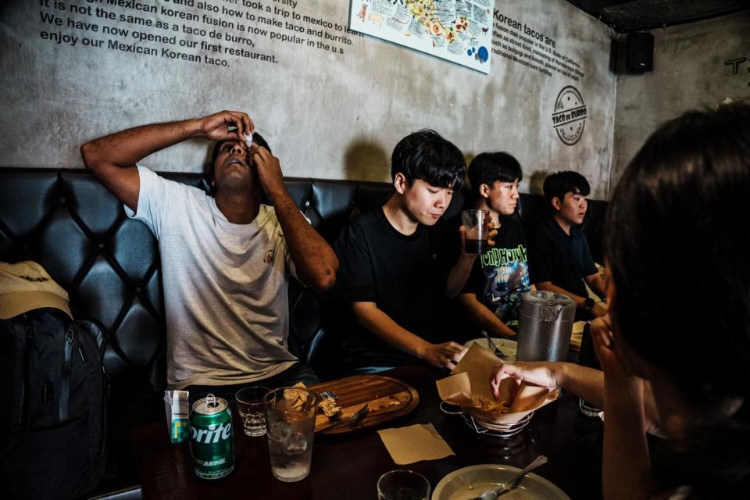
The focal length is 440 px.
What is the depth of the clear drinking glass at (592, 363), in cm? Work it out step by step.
Opposite edges: (586, 323), (590, 417)
True size ≈ 27.3 cm
Size in the image = √((590 − 586)² + (417 − 323)²) = 94 px
Depth = focal length × true size ÷ size in the image = 440 × 27.3 ÷ 94 = 127.8 cm
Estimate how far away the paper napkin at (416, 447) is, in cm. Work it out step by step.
Opposite edges: (377, 431), (454, 454)
True size ≈ 16.5 cm
Size in the image = √((454 − 377)² + (454 − 431)²) = 80 px
Depth = focal length × true size ÷ size in the image = 440 × 16.5 ÷ 80 = 90.8 cm
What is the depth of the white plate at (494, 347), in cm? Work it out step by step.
Opposite edges: (463, 344), (516, 353)
True size ≈ 17.5 cm
Size in the image = √((516 − 463)² + (353 − 344)²) = 54 px
Depth = focal length × true size ÷ size in the image = 440 × 17.5 ÷ 54 = 142.6 cm
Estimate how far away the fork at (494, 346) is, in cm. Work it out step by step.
Opposite edges: (481, 330), (504, 358)
True size ≈ 11.4 cm
Size in the image = √((504 − 481)² + (358 − 330)²) = 36 px
Depth = focal length × true size ÷ size in the image = 440 × 11.4 ÷ 36 = 139.3 cm
